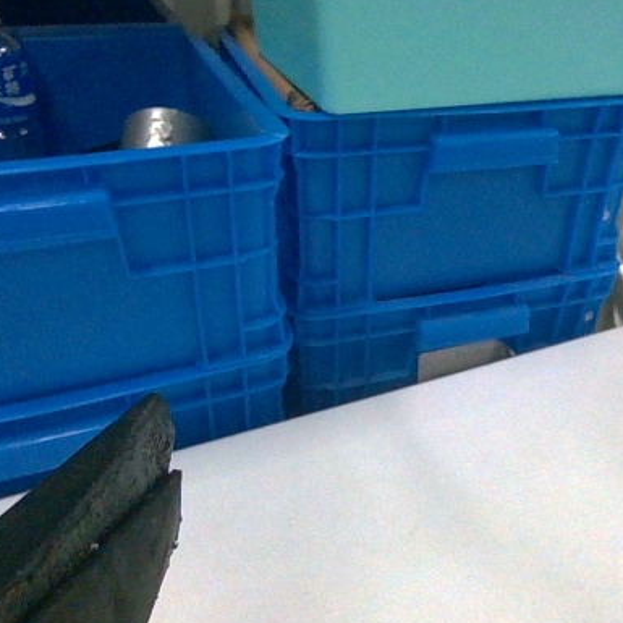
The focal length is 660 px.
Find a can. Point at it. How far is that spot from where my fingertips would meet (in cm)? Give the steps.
Where the fingertips would meet: pixel (448, 419), depth ≈ 10.0 cm
Can: pixel (164, 128), depth ≈ 55.8 cm
Forward = object depth - fingertip depth = 55.8 - 10.0 = 45.8 cm
Right of the fingertips ≈ -20.3 cm
Down from the fingertips ≈ -14.6 cm
Straight-line distance = √(forward² + right² + down²) = √(45.8² + (-20.3)² + (-14.6)²) = 52.2 cm
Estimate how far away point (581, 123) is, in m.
0.518
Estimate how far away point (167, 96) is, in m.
0.750
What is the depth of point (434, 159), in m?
0.472
